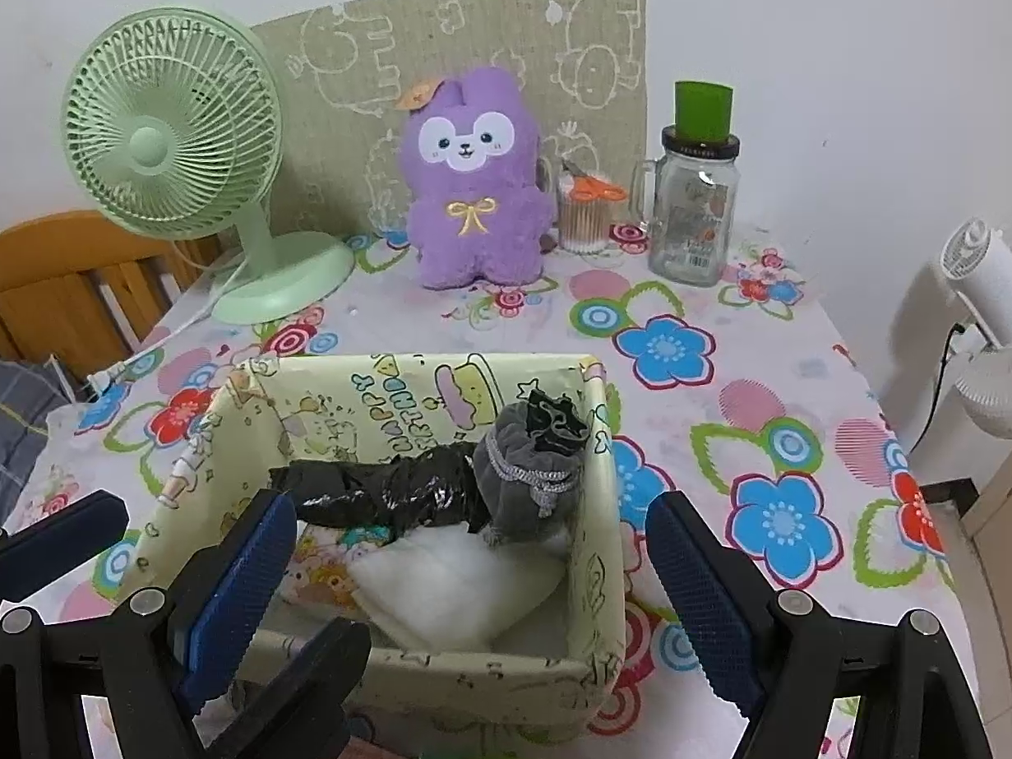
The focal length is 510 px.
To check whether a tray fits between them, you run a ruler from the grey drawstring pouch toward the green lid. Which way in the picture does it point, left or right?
right

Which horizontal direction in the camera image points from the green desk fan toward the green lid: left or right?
right

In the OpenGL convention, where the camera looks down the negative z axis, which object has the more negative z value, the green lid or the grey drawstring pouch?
the green lid

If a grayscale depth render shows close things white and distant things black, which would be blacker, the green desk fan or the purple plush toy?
the purple plush toy

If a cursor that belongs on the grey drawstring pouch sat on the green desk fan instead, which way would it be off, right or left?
left

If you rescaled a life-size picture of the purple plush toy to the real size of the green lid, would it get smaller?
yes

